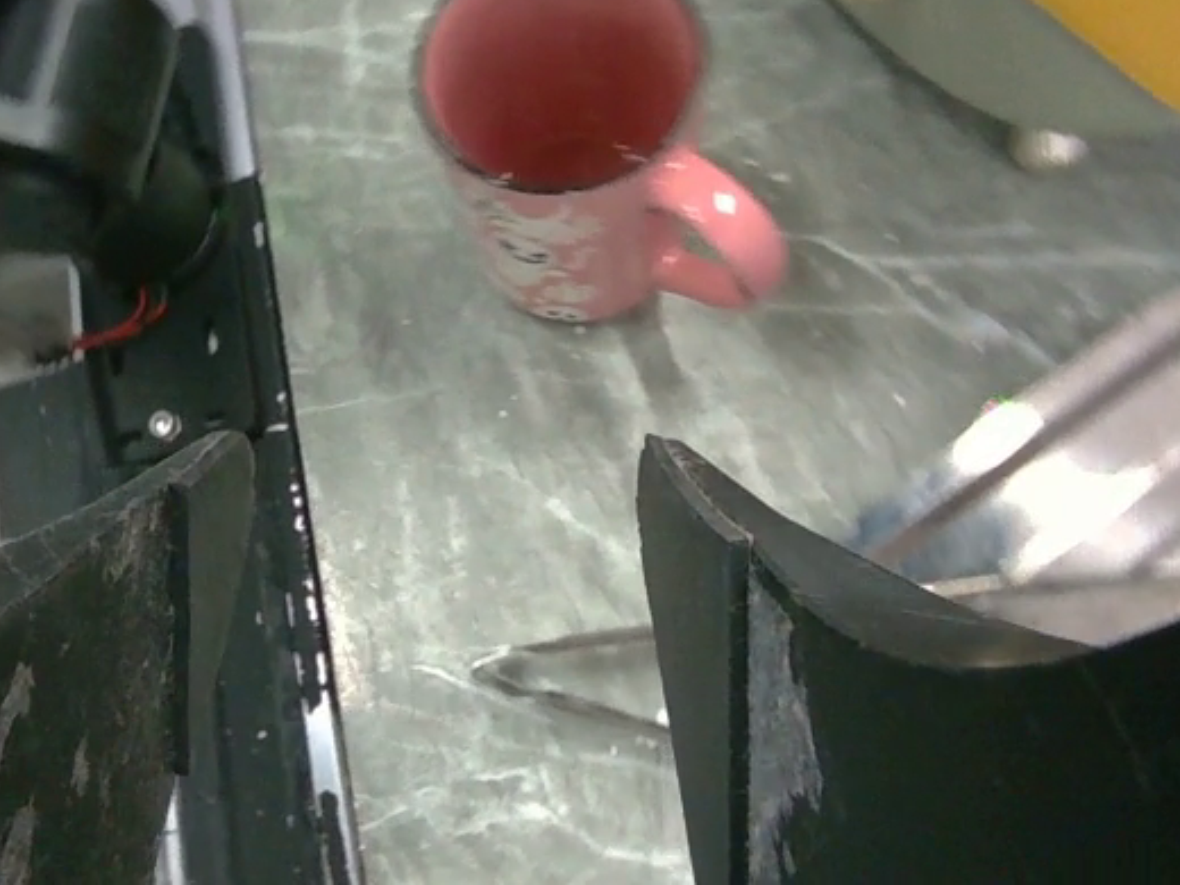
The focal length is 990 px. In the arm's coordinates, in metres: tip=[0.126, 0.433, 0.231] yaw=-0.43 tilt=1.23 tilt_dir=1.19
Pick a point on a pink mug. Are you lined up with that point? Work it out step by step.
Pink mug: pixel (559, 55)
Spot straight below the gripper: (544, 600)
Error right in the image ~ 0.015 m
Error up in the image ~ 0.165 m
Image right, in the arm's axes = (cos(yaw), sin(yaw)) = (cos(-0.43), sin(-0.43)) = (0.909, -0.417)
Image up, in the arm's axes = (-sin(yaw), cos(yaw)) = (0.417, 0.909)
Move = error right * image right + error up * image up = 0.015 * (0.909, -0.417) + 0.165 * (0.417, 0.909) = (0.082, 0.144) m
Target = tip + move = (0.126, 0.433) + (0.082, 0.144) = (0.208, 0.577) m
Distance to move = sqrt(0.082**2 + 0.144**2) = 0.166 m
Lined up (within 0.02 m)? 0.166 >= 0.02, so no
